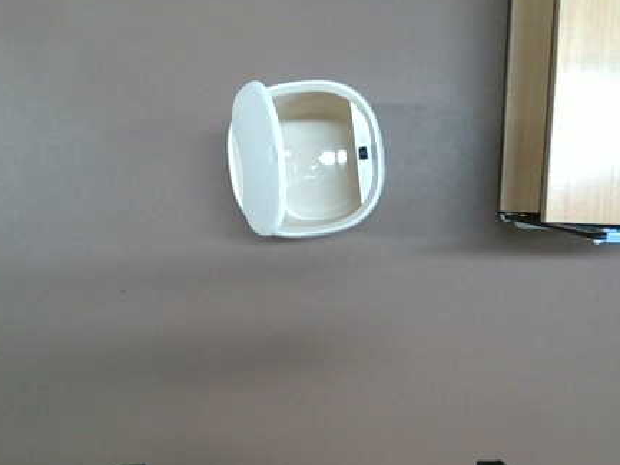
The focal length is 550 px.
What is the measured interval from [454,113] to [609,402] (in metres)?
0.376

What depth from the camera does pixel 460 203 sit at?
60.0 centimetres

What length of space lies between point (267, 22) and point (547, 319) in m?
0.449

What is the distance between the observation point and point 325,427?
0.632m

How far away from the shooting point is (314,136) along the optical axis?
600 millimetres

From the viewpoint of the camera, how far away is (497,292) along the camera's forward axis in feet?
1.978

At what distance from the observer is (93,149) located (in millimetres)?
634

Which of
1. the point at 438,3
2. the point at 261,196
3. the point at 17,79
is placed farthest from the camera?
the point at 17,79

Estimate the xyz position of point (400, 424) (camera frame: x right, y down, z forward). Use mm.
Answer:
(105, 224, 623)

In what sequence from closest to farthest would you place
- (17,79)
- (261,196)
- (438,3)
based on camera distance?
(261,196)
(438,3)
(17,79)

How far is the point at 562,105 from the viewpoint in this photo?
42.8cm

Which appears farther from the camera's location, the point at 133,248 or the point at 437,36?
the point at 133,248

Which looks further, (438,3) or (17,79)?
(17,79)

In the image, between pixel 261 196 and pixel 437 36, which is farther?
pixel 437 36

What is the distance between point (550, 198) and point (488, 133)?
0.577ft

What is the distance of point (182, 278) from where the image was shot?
24.99 inches

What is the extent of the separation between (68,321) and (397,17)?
19.69 inches

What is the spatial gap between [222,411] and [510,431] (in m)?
0.337

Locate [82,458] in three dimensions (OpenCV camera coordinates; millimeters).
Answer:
(-272, 271, 662)

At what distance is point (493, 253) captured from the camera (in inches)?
23.63

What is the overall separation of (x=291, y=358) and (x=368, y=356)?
0.089 m

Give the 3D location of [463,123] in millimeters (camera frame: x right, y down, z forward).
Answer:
(166, -117, 593)

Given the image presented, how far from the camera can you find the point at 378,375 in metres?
0.622
